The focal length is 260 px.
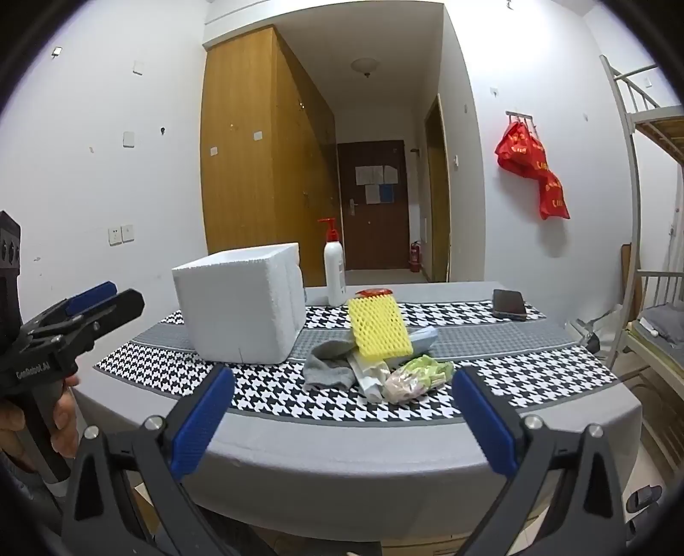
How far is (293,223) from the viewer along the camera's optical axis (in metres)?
1.925

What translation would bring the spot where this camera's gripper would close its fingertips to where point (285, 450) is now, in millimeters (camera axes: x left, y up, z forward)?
(58, -123, 93)

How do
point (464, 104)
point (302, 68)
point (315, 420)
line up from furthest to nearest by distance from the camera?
point (302, 68)
point (464, 104)
point (315, 420)

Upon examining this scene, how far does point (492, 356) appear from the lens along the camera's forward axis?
345mm

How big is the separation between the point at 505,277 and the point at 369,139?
322.3 cm

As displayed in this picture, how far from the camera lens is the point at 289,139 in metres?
1.733

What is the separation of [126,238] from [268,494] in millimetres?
1390

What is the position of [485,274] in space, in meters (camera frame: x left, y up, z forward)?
(-0.848, 0.097, 1.393)

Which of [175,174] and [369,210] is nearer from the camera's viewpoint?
[175,174]

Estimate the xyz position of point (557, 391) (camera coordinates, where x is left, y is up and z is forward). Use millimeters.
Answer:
(-279, -130, 235)

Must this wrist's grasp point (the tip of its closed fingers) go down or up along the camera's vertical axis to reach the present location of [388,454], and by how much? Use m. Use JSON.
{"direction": "down", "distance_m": 0.117}

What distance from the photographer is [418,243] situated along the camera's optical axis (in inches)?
151.76

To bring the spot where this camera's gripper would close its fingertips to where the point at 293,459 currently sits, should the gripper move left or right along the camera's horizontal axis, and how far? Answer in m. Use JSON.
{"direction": "left", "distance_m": 0.048}

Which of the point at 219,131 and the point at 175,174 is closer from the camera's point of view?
the point at 175,174

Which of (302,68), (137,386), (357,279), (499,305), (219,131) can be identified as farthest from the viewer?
(357,279)

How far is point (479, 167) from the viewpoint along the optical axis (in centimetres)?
127.3

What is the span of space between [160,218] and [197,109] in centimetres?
91.7

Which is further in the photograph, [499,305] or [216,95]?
[216,95]

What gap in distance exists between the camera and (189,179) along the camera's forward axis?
1.452 metres

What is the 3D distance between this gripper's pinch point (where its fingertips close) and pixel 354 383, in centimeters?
21.7

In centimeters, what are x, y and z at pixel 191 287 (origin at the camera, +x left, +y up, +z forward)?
(22.9, 0.5, 35.0)

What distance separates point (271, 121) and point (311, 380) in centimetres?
168.3

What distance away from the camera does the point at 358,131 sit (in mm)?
3567

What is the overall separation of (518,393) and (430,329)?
15.9cm

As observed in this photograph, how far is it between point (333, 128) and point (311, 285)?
2.638 m

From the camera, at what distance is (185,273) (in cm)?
34.4

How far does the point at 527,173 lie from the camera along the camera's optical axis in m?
1.109
